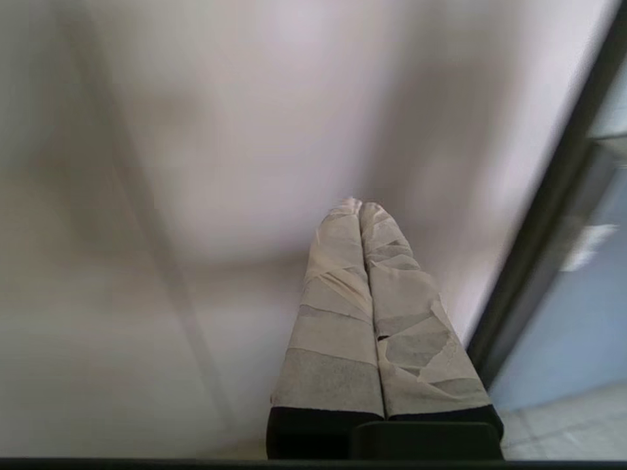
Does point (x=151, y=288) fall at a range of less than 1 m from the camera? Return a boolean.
True
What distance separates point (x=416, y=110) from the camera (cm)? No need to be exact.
48
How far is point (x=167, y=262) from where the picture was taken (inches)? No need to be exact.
22
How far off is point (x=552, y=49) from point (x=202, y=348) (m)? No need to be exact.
0.64
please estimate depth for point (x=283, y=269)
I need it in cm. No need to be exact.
61
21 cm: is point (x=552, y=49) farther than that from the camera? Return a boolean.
True
